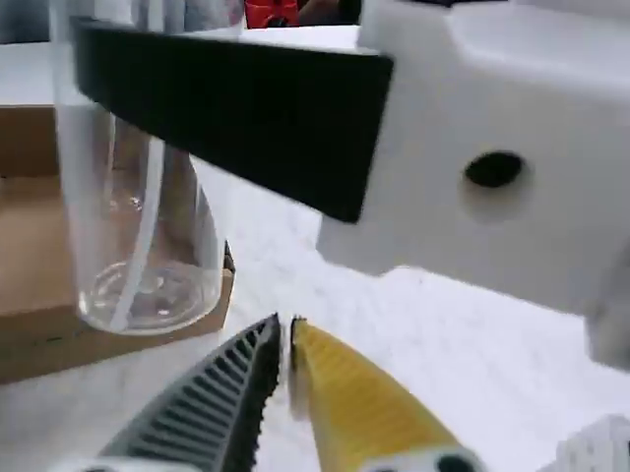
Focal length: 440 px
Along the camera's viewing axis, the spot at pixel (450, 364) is 29.3 centimeters out.
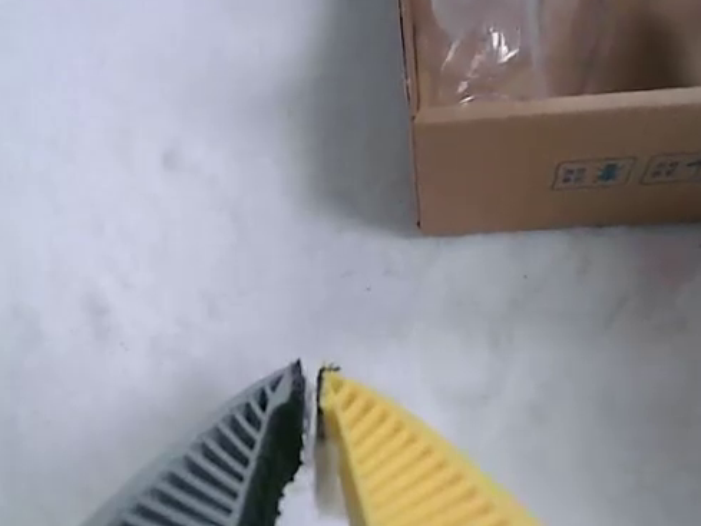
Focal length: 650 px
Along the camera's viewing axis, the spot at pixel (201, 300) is 19.2 centimeters out.
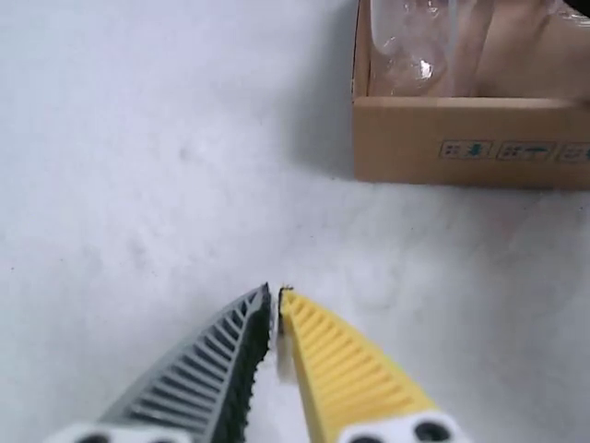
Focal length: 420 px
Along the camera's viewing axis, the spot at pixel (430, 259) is 17.0 centimeters out.
